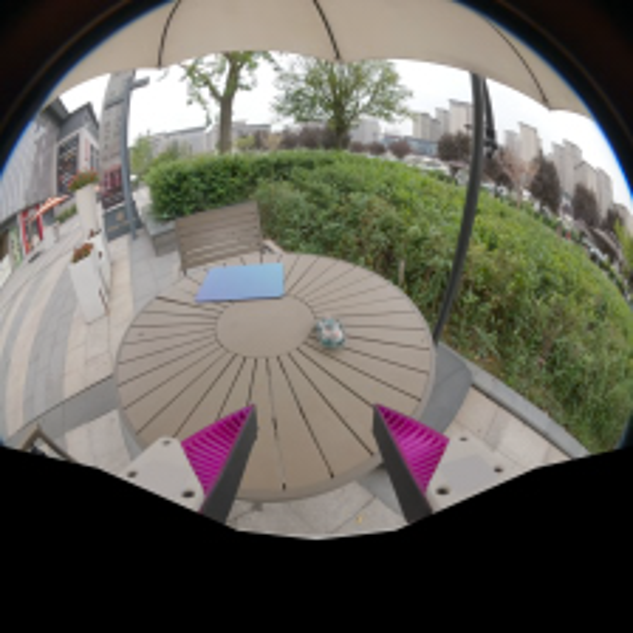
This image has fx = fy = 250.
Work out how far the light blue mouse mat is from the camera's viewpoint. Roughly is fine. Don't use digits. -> Seventy-three centimetres
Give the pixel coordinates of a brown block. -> Not in view
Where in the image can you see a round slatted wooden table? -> x=241, y=382
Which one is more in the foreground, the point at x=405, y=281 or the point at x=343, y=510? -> The point at x=343, y=510
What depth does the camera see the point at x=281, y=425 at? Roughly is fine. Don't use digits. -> Thirty-eight centimetres
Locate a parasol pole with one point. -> x=467, y=213
